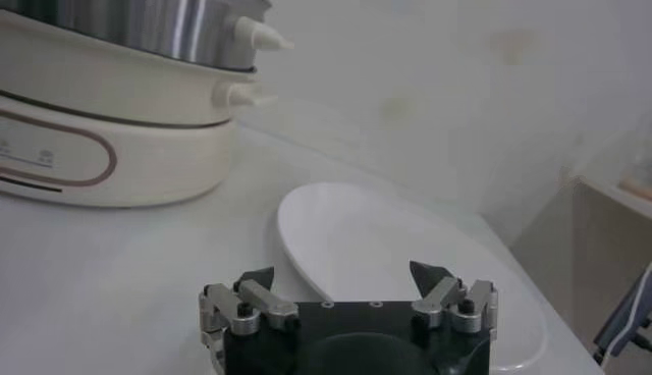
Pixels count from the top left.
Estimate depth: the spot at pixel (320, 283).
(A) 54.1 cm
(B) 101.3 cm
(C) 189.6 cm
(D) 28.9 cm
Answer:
D
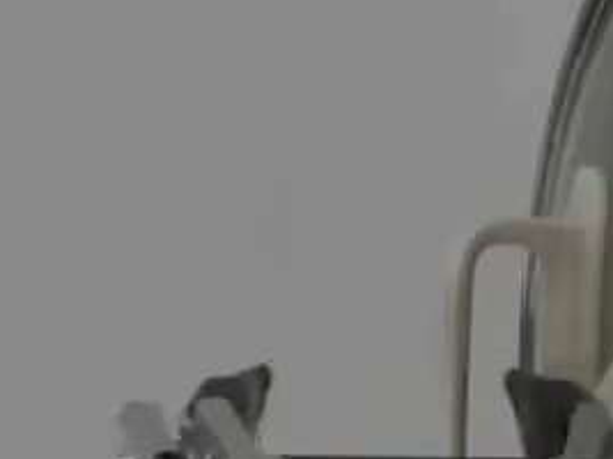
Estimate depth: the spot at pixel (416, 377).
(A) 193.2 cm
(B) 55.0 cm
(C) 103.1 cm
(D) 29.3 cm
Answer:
B
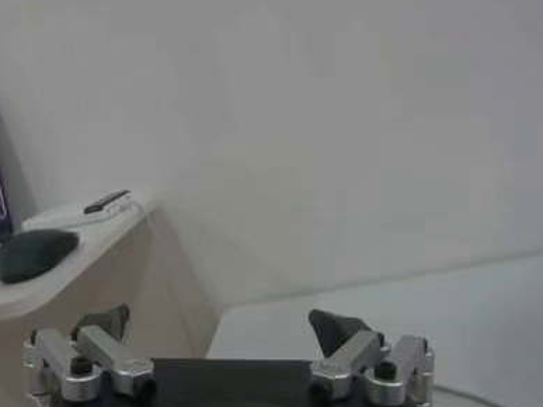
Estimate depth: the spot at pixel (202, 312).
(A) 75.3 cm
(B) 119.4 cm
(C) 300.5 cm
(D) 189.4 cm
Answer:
A
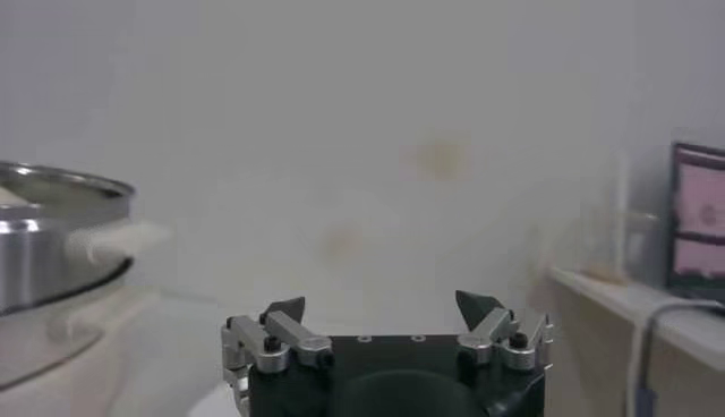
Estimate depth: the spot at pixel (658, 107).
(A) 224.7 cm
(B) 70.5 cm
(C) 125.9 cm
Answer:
B
